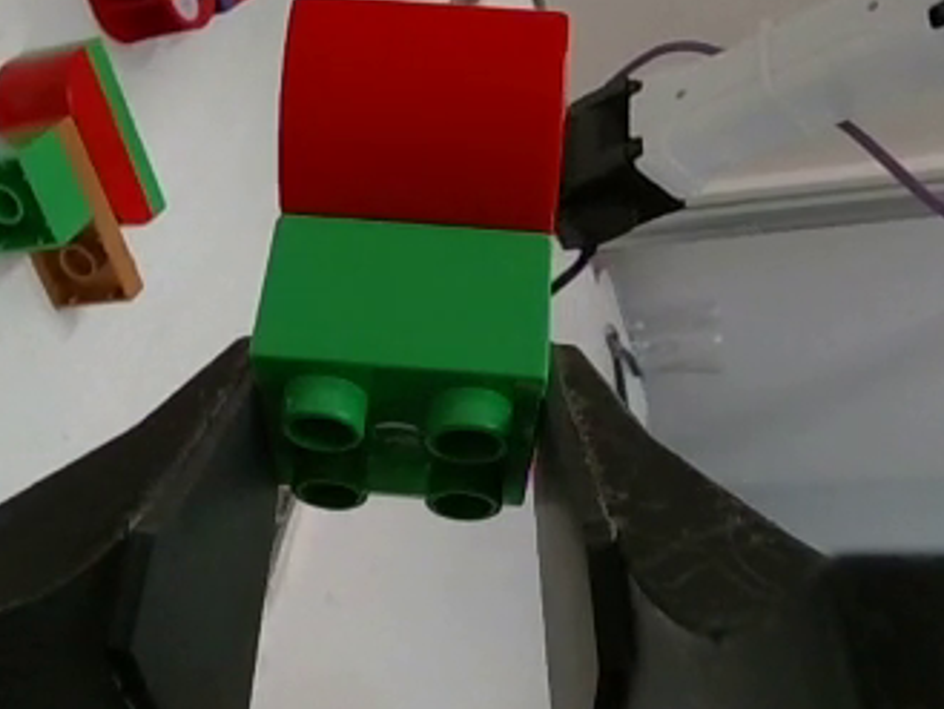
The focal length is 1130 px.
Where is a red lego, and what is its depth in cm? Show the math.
Position in the image: (420, 107)
Edges: (283, 103), (564, 123)
Span in the image = √((564 - 283)² + (123 - 103)²) = 282 px
Physical span ≈ 3.1 cm
Depth = focal length × physical span / span in the image = 1130 × 3.1 / 282 = 12.4 cm
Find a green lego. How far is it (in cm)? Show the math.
Position in the image: (400, 345)
Edges: (255, 357), (546, 379)
Span in the image = √((546 - 255)² + (379 - 357)²) = 292 px
Physical span ≈ 3.1 cm
Depth = focal length × physical span / span in the image = 1130 × 3.1 / 292 = 12.0 cm
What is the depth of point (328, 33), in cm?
12.5
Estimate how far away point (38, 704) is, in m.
0.062
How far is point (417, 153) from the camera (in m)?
0.126
